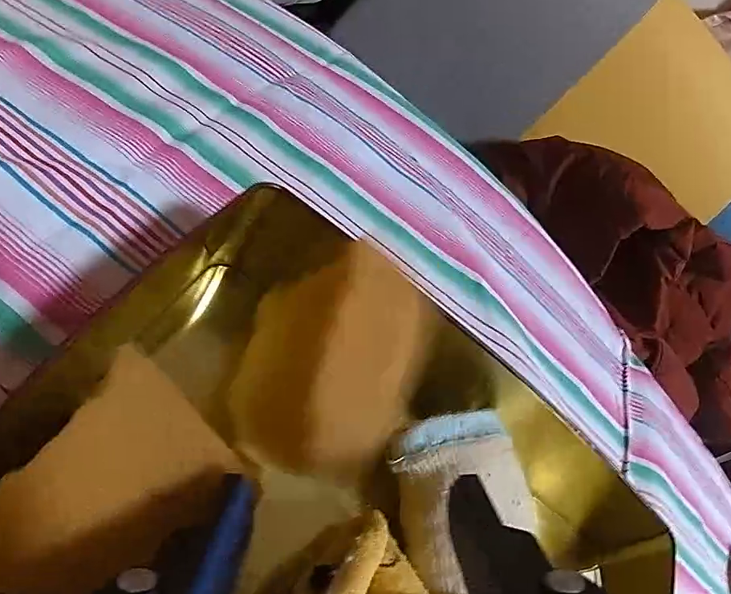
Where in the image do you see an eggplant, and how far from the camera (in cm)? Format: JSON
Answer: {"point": null, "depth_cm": null}
How much distance lies between pixel <563, 206> and pixel <50, 61>, point to point (cm)? Format: JSON
Answer: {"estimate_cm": 48.5}
For pixel <29, 2> and the yellow sponge @ <337, 347>, how much farther from the camera is the first (cm)? Format: JSON
Answer: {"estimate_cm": 6.9}
Is the gold tin @ <168, 275> more remote from the camera than pixel <371, 331>? Format: JSON
Answer: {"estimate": false}
How far back from the lens is pixel <695, 384> (cm)? Format: JSON
Answer: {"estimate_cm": 79.0}
